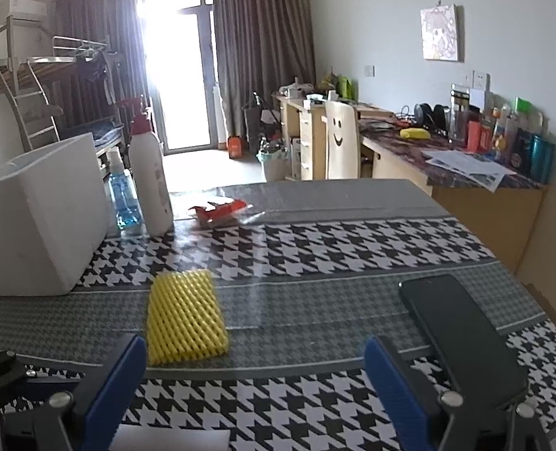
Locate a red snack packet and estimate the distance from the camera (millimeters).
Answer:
[220,213], 370 millimeters

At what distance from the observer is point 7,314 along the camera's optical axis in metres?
0.218

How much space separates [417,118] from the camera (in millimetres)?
1025

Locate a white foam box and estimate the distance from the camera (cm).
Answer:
[35,223], 21.9 cm

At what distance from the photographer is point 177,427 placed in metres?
0.146

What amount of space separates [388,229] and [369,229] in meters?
0.026

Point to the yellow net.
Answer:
(187, 317)

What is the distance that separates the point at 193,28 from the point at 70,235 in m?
3.531

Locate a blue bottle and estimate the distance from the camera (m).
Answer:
(124, 203), 0.383 m

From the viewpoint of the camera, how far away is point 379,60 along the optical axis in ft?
5.230

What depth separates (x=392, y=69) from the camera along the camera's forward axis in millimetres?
1472

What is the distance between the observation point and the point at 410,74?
4.273ft

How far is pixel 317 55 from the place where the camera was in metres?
2.845

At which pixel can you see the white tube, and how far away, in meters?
(172, 444), 0.132 meters

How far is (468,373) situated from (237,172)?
2633mm

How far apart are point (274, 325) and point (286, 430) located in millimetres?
90

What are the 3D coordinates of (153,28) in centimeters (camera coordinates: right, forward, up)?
(-139.1, 271.0, 239.5)

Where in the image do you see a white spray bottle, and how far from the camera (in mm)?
(150, 179), 335 mm

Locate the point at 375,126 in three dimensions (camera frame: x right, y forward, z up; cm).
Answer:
(35.6, 100.2, 36.6)

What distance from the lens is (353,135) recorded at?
3.027ft

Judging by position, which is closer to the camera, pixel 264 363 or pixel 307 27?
pixel 264 363

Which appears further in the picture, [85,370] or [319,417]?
[85,370]

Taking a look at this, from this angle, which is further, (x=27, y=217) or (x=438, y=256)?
(x=438, y=256)
